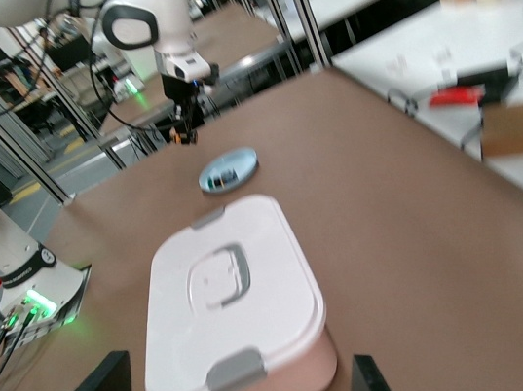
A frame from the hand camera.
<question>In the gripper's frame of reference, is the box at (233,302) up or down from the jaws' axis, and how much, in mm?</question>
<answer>The up/down move of the end effector in its own frame that lines it up with the box at (233,302) is 75 mm down.</answer>
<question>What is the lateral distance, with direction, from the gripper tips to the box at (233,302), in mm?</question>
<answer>32 mm left to line up with the box at (233,302).</answer>
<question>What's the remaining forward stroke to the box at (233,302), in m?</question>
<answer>Estimated 0.313 m.</answer>
